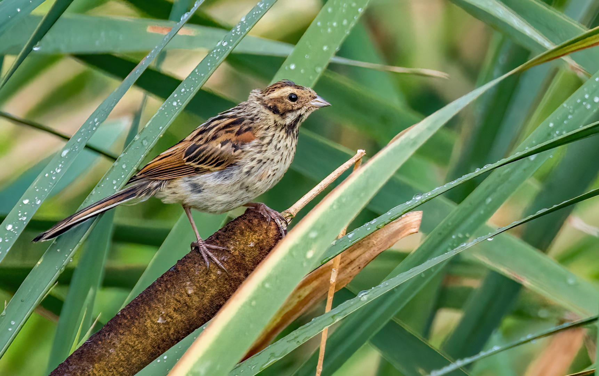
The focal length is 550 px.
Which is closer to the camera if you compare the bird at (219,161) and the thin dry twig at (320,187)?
The thin dry twig.

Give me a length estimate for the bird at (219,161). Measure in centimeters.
15.9 centimeters.

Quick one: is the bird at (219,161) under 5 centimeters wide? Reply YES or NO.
NO.

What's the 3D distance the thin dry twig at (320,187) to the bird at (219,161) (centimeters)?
7.1 centimeters.

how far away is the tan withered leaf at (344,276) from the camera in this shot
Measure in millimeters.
235 millimeters.

